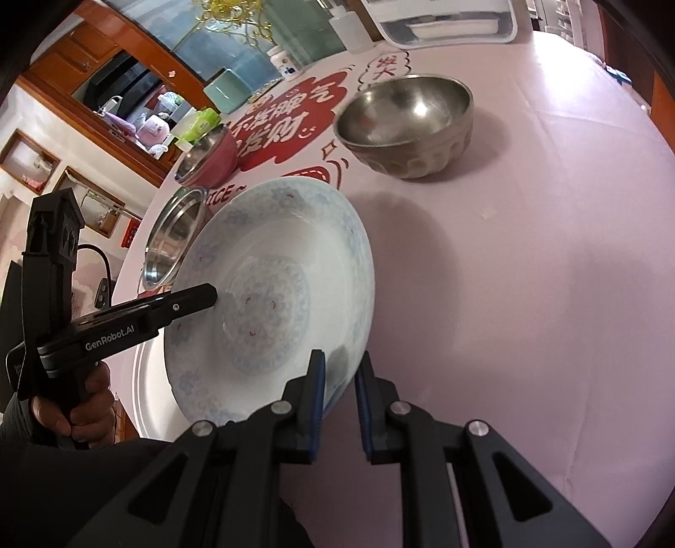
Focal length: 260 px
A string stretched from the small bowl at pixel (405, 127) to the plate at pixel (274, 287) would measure 16.9 cm.
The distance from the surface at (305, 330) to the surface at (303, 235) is 6.0 cm.
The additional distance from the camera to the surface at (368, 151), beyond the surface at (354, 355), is 4.7 cm.
